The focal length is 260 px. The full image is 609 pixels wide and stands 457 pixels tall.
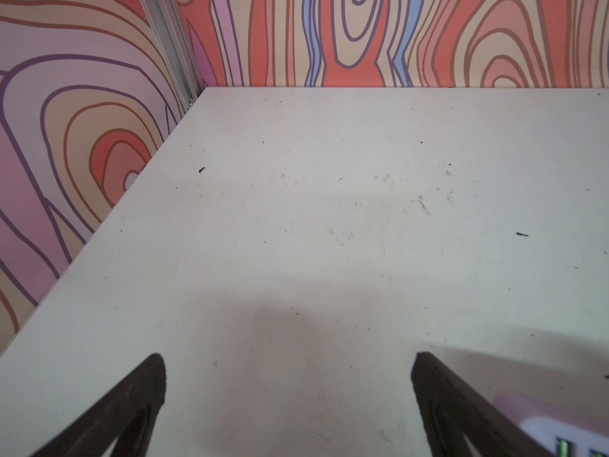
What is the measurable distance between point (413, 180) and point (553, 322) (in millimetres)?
139

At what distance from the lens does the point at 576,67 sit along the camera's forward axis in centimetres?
35.5

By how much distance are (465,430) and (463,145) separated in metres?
0.28

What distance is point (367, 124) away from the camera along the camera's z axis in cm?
31.3

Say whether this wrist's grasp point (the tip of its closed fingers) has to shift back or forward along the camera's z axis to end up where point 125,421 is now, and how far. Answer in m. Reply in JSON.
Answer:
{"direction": "back", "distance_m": 0.024}

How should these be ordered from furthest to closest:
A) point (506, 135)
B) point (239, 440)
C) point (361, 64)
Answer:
point (361, 64) → point (506, 135) → point (239, 440)

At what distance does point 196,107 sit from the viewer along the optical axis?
362 millimetres

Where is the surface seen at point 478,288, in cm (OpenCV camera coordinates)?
(12.2, 3.9, 19.0)

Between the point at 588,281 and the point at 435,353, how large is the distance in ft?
0.41

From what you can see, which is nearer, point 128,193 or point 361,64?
point 128,193

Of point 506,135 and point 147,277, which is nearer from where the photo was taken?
point 147,277

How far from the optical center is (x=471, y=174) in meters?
0.26

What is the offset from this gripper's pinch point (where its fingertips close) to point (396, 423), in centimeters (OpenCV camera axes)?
(5.6, 5.2, 5.1)

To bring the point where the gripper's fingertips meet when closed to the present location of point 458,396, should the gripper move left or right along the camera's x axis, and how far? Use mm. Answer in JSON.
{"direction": "right", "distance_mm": 48}

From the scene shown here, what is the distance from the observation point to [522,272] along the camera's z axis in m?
0.20

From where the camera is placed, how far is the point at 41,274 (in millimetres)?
232

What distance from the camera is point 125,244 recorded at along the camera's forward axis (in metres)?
0.22

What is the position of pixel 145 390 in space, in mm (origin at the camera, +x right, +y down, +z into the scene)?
(-52, 49, 81)

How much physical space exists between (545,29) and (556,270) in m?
0.31

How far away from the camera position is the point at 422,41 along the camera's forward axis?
0.35 metres

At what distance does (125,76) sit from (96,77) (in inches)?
1.62

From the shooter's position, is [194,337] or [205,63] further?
[205,63]

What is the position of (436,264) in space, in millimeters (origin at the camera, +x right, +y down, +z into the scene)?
(99, 25, 202)

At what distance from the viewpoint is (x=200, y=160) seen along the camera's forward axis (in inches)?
11.39

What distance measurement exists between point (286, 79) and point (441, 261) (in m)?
0.34

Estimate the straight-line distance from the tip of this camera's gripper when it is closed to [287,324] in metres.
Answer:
0.08

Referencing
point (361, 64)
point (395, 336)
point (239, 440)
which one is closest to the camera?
point (239, 440)
